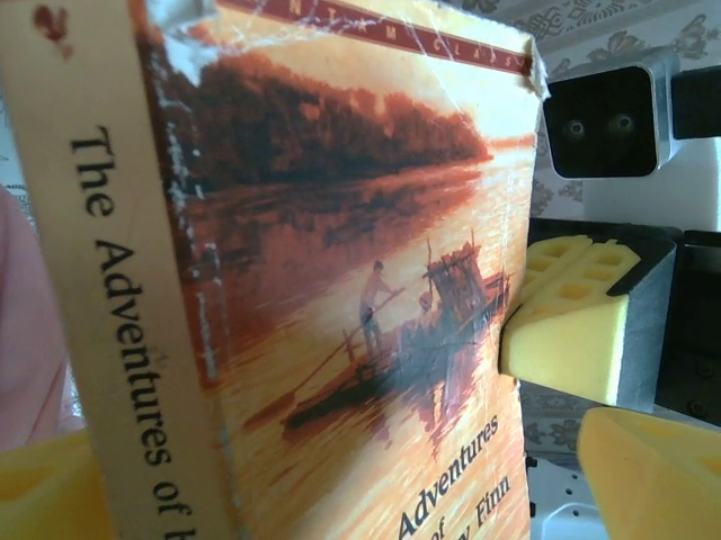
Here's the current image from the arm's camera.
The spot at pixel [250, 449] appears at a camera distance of 61 mm.
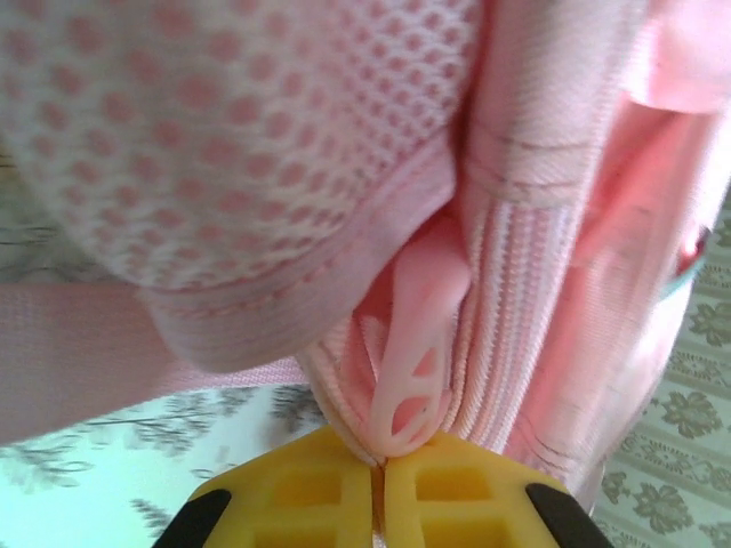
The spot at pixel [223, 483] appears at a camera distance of 66 mm.
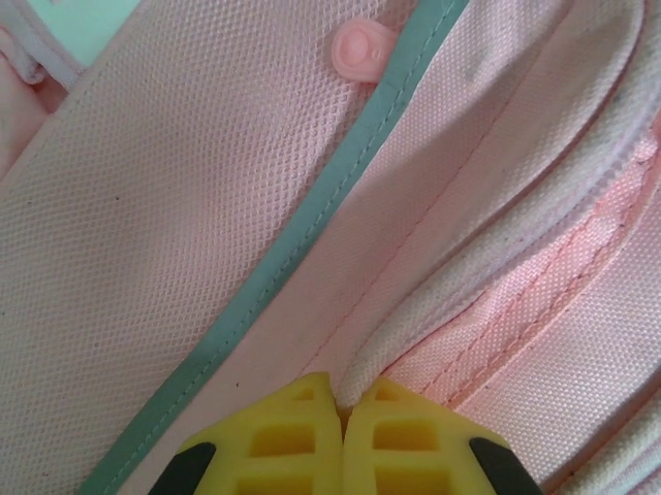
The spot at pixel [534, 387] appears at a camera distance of 89 mm.
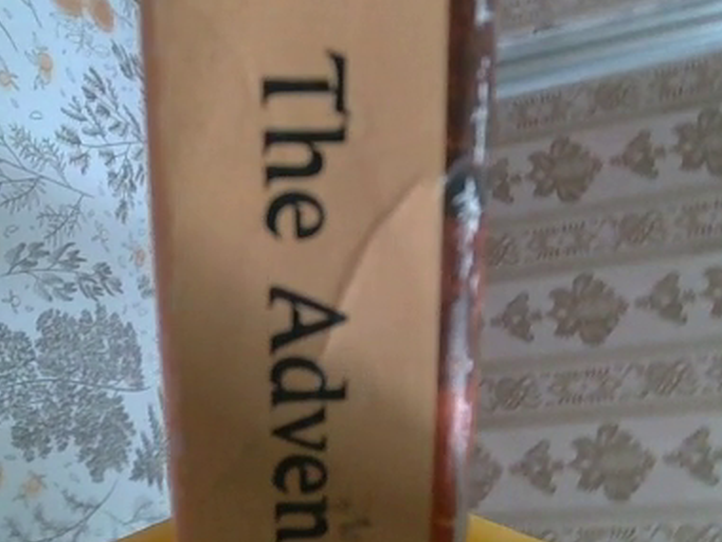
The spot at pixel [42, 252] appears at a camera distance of 410 mm.
